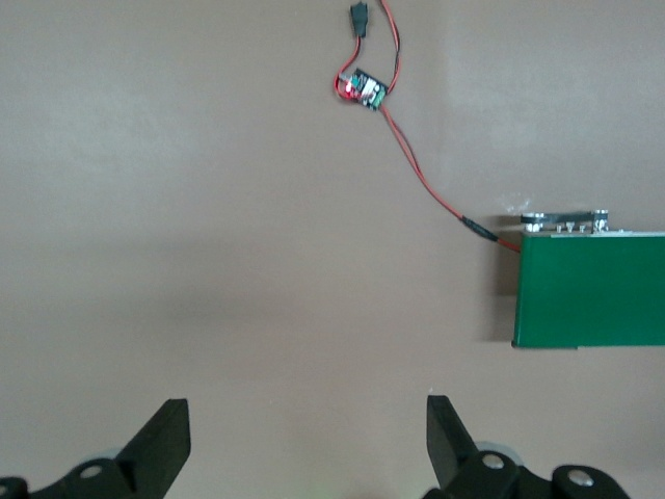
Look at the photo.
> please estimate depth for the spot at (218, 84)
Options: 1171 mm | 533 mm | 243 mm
533 mm
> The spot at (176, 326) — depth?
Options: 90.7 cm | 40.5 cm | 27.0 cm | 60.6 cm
60.6 cm
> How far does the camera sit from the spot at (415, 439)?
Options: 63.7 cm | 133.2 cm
63.7 cm
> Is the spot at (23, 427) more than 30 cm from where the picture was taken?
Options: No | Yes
Yes
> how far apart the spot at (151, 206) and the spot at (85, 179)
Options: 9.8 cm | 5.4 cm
9.8 cm
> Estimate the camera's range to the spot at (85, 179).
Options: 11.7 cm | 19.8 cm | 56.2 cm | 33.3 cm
56.2 cm
